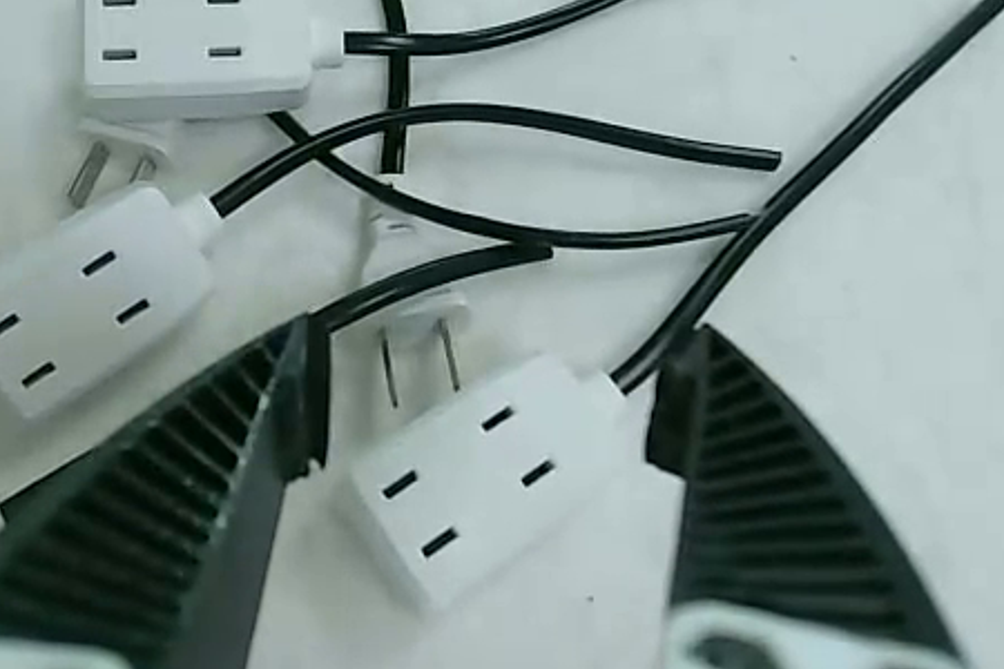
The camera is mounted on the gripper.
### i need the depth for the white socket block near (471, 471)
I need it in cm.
around 18.3 centimeters

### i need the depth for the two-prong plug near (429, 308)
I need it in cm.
around 20.5 centimeters

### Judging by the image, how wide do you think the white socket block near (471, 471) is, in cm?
around 3.0 centimeters

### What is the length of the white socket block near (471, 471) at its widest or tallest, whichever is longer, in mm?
around 57 millimeters

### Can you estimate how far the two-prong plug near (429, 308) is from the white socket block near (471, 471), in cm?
around 3.6 centimeters

